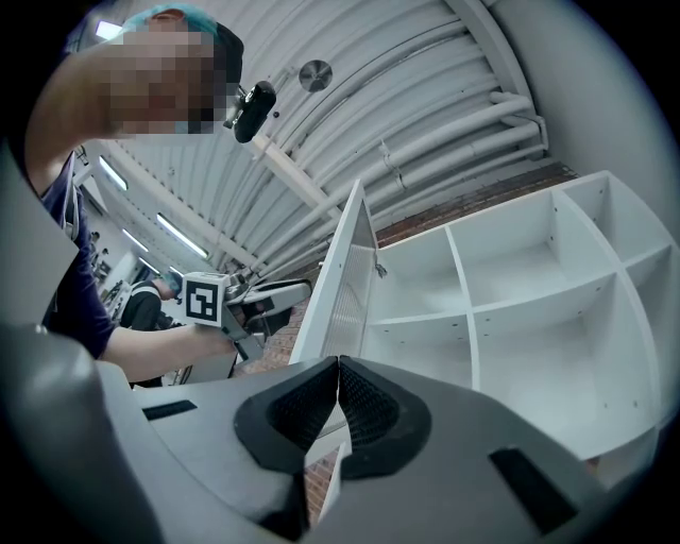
[INFO] closer one (point [451, 324], point [289, 238]): point [451, 324]
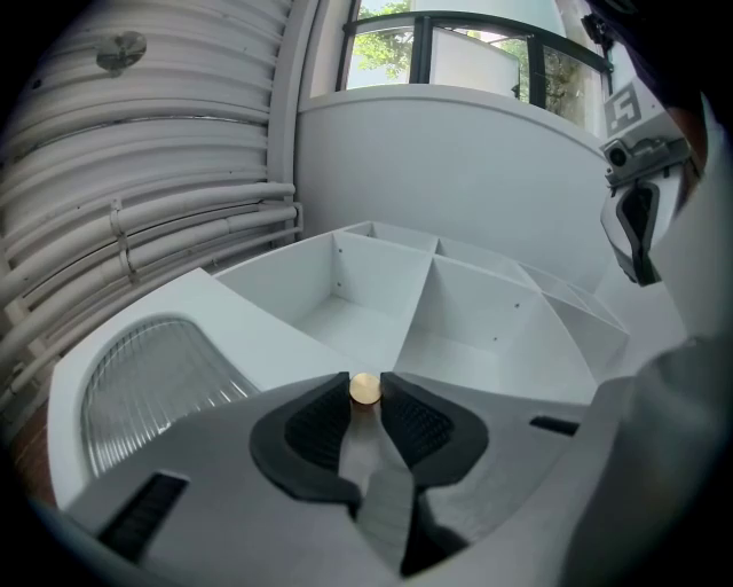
[INFO] closer one (point [489, 172], point [267, 386]): point [267, 386]
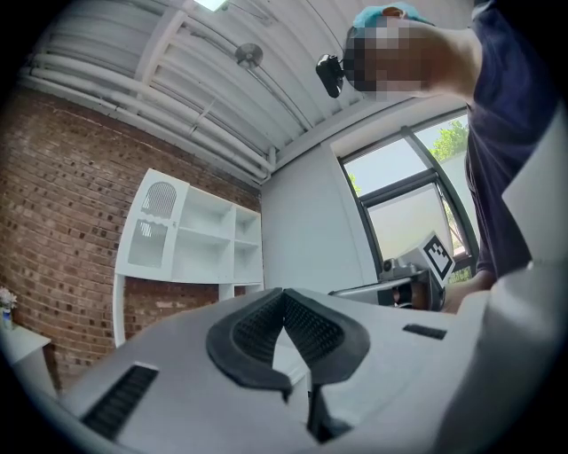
[INFO] closer one (point [350, 207], point [323, 137]): point [350, 207]
